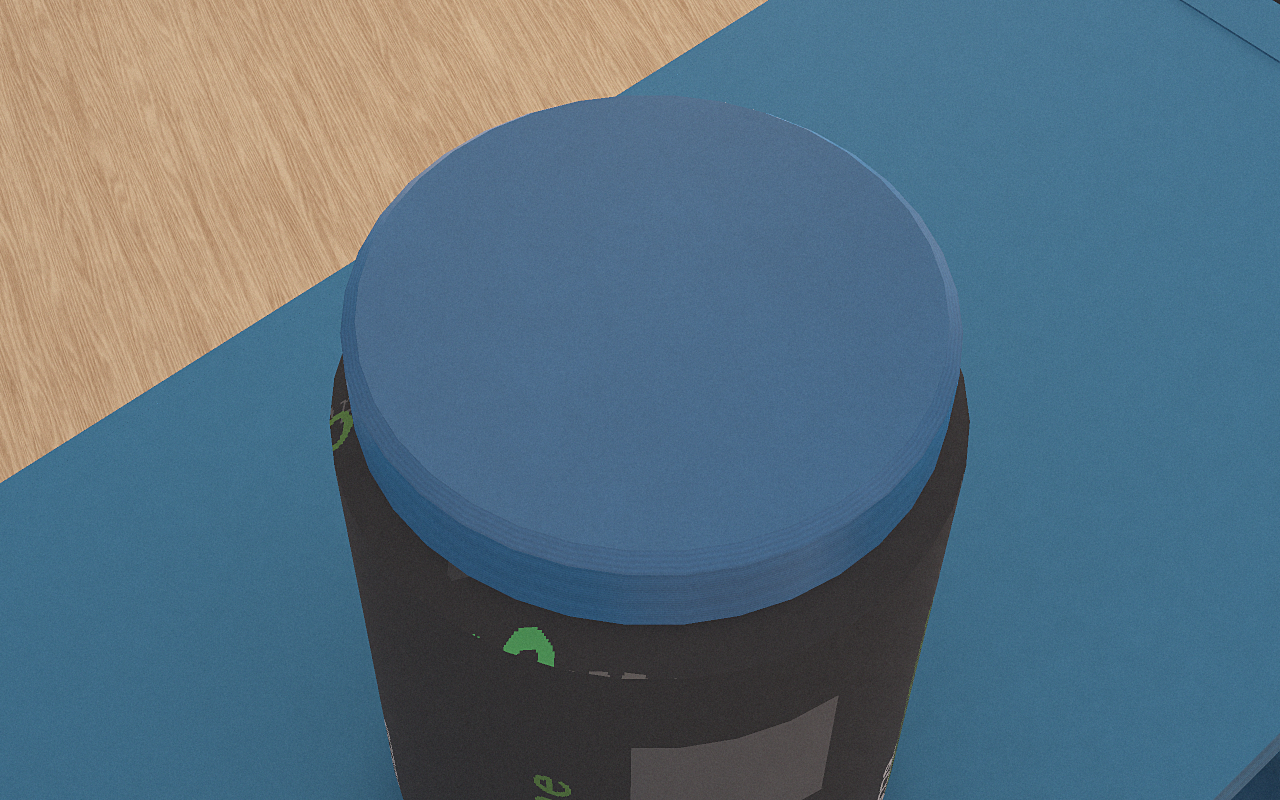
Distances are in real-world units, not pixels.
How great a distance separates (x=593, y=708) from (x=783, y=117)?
0.693ft

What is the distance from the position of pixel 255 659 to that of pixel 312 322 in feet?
0.25

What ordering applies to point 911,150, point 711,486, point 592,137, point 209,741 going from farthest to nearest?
point 911,150
point 209,741
point 592,137
point 711,486

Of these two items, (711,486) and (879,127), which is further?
(879,127)

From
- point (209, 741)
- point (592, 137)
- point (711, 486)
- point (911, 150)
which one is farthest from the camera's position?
point (911, 150)

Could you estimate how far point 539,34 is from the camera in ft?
9.42

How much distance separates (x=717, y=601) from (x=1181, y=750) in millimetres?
138

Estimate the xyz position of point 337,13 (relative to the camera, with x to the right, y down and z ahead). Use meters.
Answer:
(-0.446, -0.570, 2.893)

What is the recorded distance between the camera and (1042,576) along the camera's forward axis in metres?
0.35

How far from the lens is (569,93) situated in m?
2.80

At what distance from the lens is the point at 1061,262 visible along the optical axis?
401 millimetres

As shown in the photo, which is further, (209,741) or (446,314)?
(209,741)

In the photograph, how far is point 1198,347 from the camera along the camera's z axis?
15.25 inches

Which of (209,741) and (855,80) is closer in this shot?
(209,741)

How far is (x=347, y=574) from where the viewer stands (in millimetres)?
353

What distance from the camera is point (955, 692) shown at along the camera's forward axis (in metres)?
0.34

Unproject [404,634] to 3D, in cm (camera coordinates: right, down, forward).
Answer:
(-3.1, 3.1, 25.6)

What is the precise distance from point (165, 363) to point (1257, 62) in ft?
7.17

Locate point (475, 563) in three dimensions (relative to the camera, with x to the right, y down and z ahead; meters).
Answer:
(-0.020, 0.019, 0.233)

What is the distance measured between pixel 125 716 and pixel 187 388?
71 millimetres

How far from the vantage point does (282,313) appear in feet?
1.28

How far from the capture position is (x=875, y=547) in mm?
242

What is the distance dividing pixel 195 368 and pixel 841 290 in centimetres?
17.5
